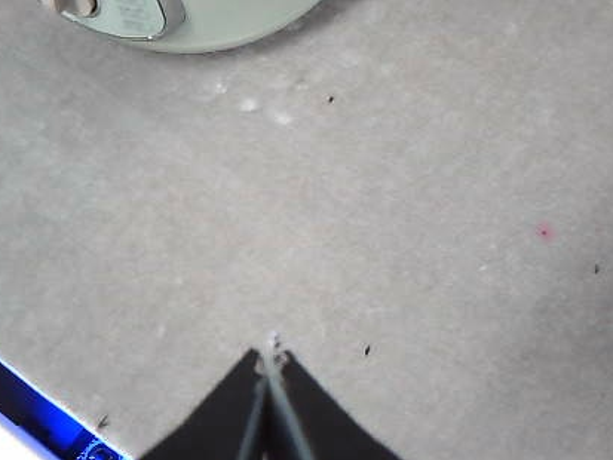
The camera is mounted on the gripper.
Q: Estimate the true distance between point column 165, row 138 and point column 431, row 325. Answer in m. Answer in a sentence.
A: My estimate is 0.205 metres.
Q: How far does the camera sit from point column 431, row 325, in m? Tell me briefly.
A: Maybe 0.405 metres.
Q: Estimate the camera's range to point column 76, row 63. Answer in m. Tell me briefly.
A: Close to 0.444 metres.
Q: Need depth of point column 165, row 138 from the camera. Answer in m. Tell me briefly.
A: 0.432 metres, roughly.
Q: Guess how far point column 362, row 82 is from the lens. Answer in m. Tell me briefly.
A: Depth: 0.444 metres.
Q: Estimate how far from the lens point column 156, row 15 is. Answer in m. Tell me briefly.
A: About 0.367 metres.
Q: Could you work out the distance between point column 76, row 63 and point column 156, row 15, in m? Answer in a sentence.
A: They're about 0.105 metres apart.
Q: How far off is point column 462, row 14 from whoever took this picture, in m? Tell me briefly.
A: About 0.456 metres.
